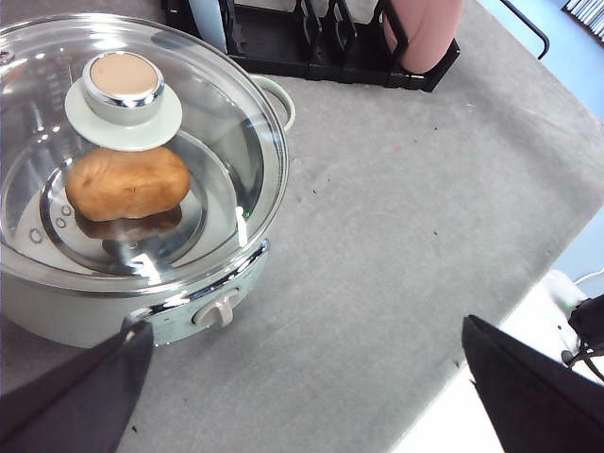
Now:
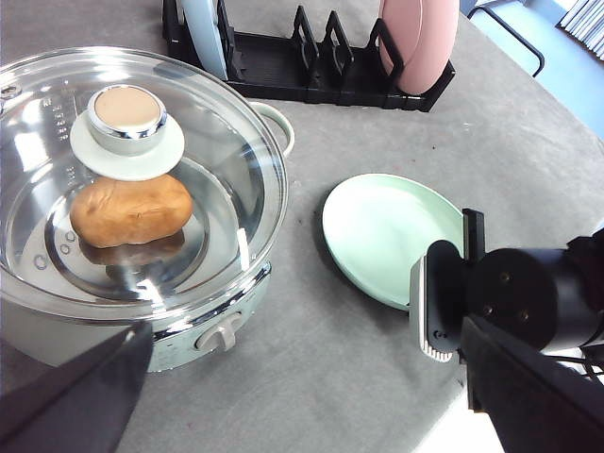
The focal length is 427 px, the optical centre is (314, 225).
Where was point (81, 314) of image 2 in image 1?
[77, 286]
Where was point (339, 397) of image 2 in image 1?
[335, 375]
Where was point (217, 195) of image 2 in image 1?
[215, 171]
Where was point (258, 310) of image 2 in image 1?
[256, 288]
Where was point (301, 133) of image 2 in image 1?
[302, 110]
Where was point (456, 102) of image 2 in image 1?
[459, 82]
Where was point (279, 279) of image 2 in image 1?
[278, 257]
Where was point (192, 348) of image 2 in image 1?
[190, 323]
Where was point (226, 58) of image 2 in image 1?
[225, 30]
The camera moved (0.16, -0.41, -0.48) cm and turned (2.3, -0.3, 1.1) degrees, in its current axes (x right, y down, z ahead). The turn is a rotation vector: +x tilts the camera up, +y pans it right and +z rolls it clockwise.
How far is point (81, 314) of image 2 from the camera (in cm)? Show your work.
Match in image 1: (77, 286)
Lens distortion: small
Without the rotation = (77, 286) rotated by (-2.3, 0.3, -1.1) degrees = (80, 308)
Shift in y = 308 - 314 = -6 px, too small to triangulate
Depth ~ 25.3 cm
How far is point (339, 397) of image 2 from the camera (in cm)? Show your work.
Match in image 1: (335, 375)
Lens distortion: small
Without the rotation = (335, 375) rotated by (-2.3, 0.3, -1.1) degrees = (341, 394)
Shift in y = 394 - 397 = -3 px, too small to triangulate
Depth ~ 41.6 cm
